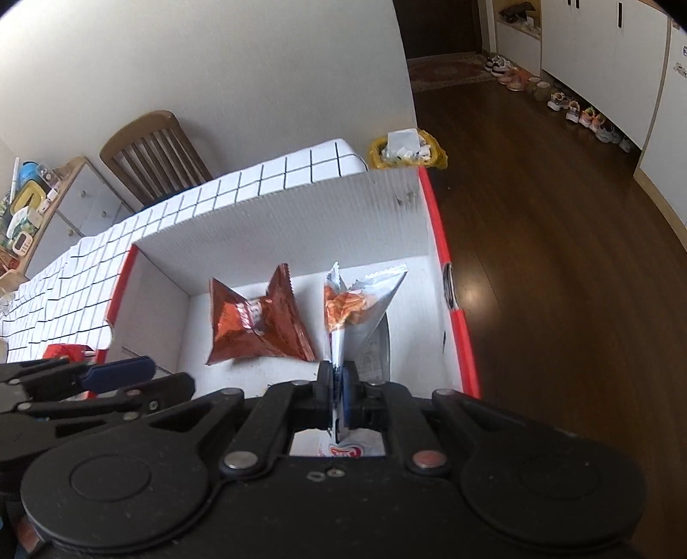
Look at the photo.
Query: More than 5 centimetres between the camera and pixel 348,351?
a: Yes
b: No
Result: a: Yes
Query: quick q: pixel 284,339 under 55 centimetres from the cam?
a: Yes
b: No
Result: a: Yes
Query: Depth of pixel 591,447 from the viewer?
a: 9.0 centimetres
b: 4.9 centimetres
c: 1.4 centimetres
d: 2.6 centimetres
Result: b: 4.9 centimetres
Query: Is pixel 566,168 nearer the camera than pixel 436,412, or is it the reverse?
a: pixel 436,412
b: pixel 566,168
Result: a: pixel 436,412
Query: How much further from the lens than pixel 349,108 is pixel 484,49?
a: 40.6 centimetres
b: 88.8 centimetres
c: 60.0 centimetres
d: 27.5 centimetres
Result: b: 88.8 centimetres
